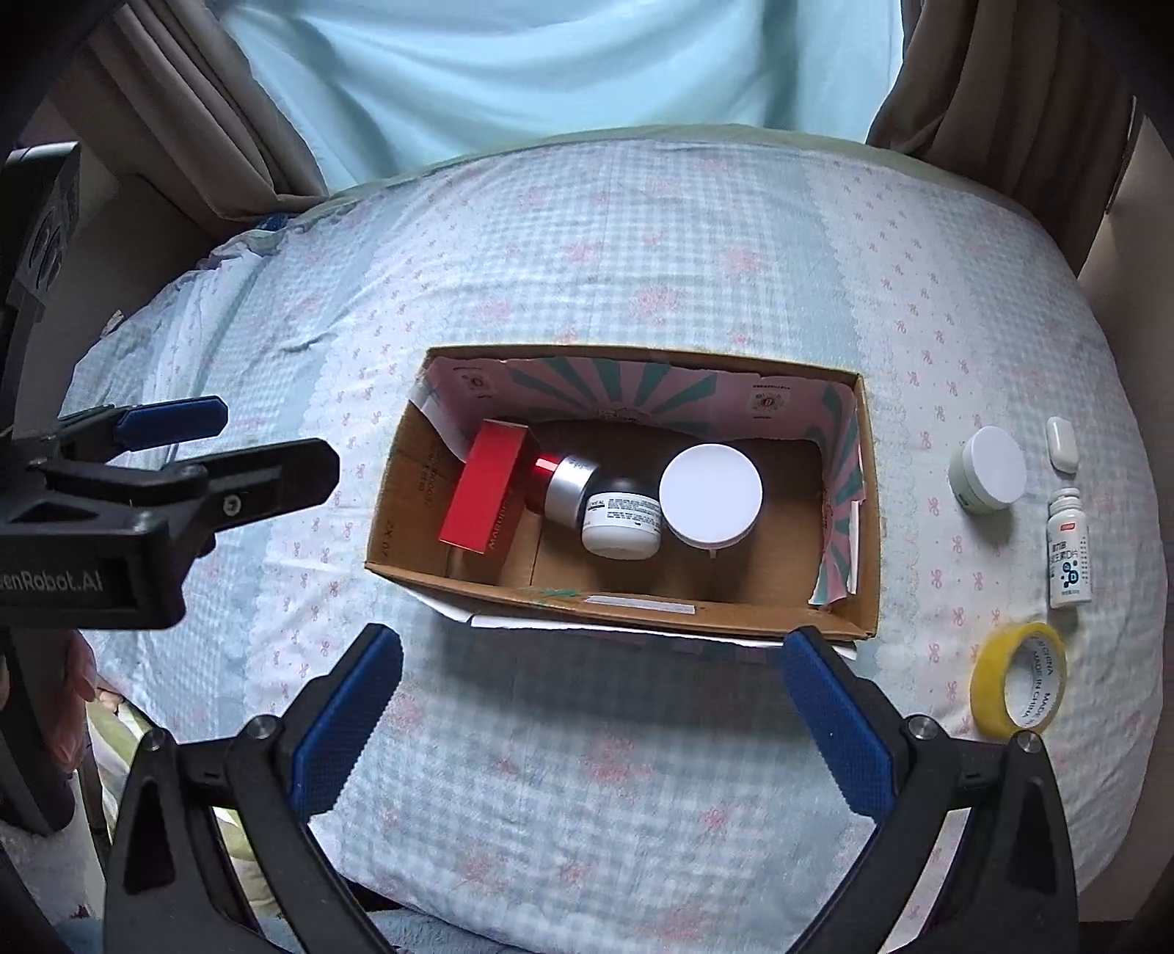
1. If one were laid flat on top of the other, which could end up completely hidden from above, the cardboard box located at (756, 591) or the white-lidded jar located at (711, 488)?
the white-lidded jar
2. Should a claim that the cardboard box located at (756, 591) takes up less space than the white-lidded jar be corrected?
yes
